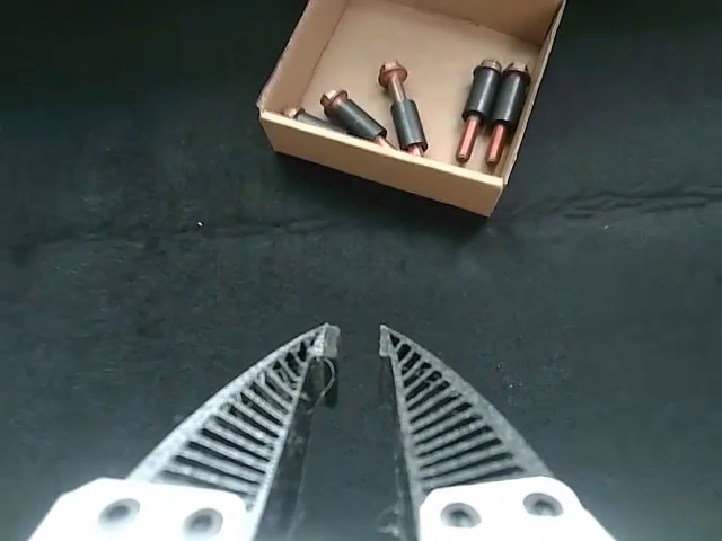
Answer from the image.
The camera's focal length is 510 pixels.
Q1. For this image, determine the depth of pixel column 91, row 125.
A1. 0.361 m

Q2. For this image, determine the depth of the dark sleeve located at column 408, row 115.
A2. 0.328 m

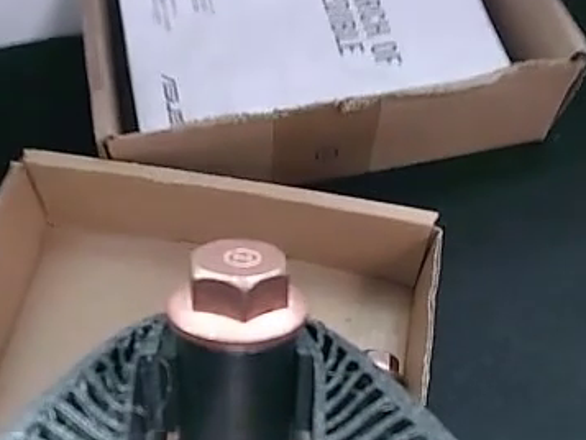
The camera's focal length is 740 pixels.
Q3. For this image, determine the depth of the open cardboard box located at column 228, row 202.
A3. 0.273 m

Q4. For this image, determine the depth of the printed sheet located at column 309, row 0.
A4. 0.319 m

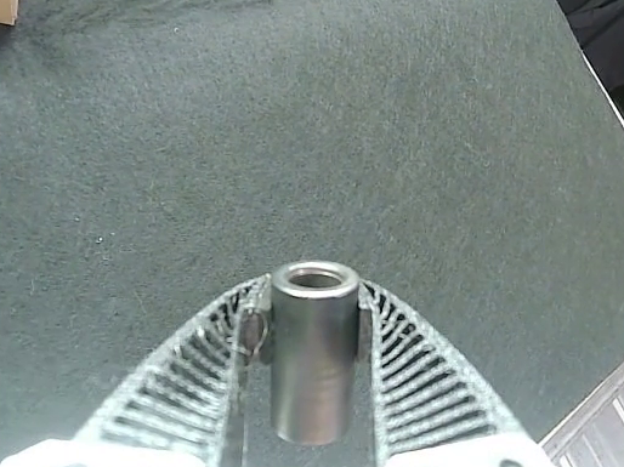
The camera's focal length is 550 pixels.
Q5. For this image, determine the depth of the dark grey sleeve located at column 313, row 359.
A5. 0.125 m

Q6. For this image, determine the depth of pixel column 539, row 245.
A6. 0.377 m

